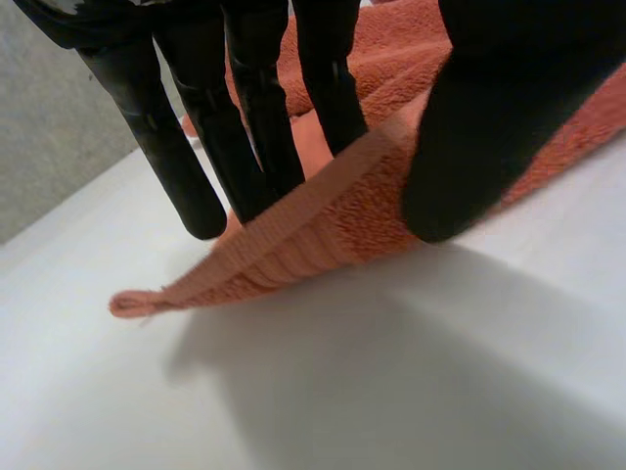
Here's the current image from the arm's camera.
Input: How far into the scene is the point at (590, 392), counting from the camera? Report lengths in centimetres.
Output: Around 11 centimetres.
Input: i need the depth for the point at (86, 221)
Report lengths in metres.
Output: Close to 0.36 metres.
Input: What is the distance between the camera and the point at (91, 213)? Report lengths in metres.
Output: Its depth is about 0.37 metres.
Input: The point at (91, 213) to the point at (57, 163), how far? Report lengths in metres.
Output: It's about 0.18 metres.
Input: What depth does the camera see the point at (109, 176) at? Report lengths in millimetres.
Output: Maybe 477 millimetres.
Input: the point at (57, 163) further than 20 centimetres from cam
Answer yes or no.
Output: yes
